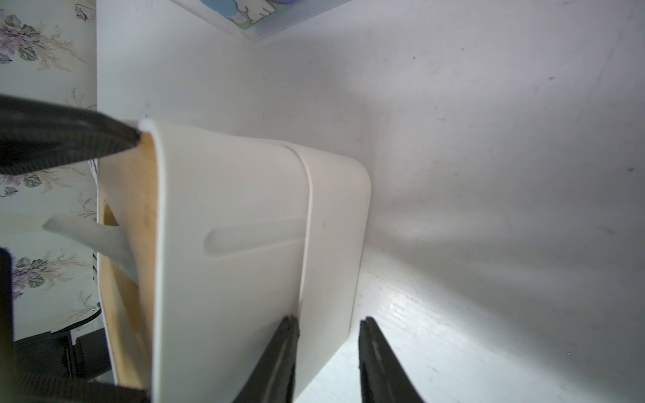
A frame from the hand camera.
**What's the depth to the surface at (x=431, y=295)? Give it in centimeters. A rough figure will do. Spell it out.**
twelve centimetres

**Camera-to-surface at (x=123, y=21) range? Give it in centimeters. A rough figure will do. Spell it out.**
thirty-seven centimetres

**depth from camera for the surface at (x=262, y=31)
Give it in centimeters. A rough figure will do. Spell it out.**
eighteen centimetres

